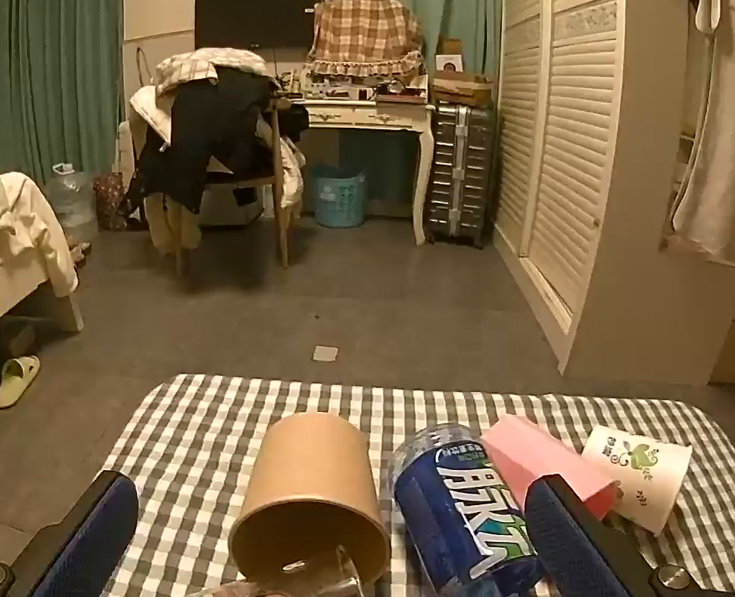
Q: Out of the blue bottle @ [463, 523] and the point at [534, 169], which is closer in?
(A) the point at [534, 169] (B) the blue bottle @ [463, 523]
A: (B)
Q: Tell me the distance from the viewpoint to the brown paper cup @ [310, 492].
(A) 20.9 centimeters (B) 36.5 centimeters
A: (A)
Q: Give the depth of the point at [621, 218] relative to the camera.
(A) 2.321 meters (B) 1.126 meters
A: (B)
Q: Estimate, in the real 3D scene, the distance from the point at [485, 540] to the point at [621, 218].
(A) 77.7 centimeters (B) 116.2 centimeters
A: (B)
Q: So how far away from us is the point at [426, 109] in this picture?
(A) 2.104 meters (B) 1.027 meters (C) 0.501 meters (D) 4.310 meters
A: (A)
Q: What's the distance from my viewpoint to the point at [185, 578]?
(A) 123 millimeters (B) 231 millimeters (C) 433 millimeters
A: (B)
